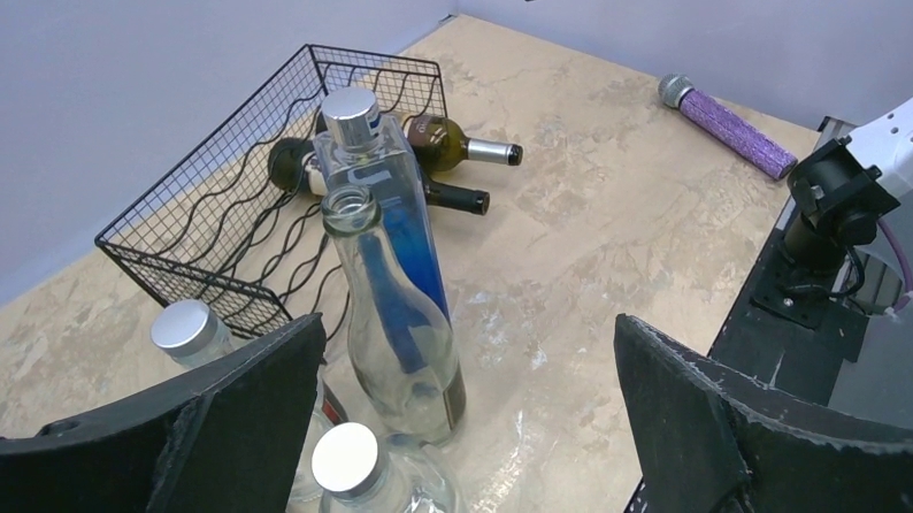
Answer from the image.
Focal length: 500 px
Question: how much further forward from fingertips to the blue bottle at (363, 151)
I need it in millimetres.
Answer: about 169 millimetres

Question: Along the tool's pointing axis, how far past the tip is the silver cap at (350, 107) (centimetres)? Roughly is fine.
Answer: about 18 centimetres

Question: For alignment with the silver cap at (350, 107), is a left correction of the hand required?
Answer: yes

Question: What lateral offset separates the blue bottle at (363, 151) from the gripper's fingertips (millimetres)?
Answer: 74 millimetres to the left

